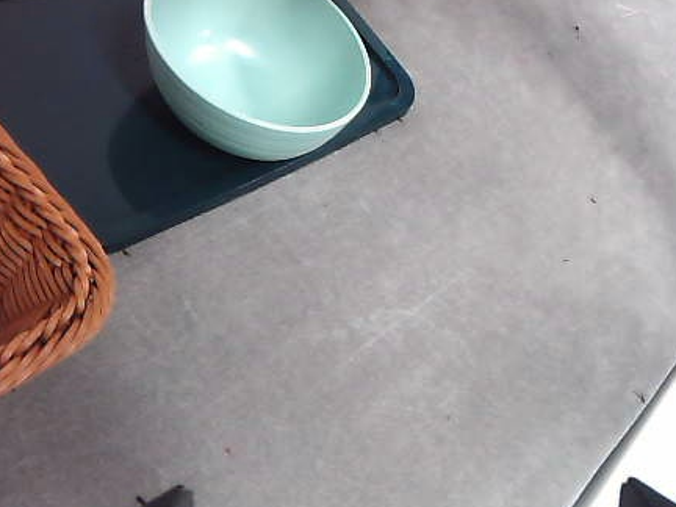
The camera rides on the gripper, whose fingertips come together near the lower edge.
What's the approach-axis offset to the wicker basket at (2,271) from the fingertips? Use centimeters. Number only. 17.7
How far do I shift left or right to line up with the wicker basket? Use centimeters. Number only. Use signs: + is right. -16.8
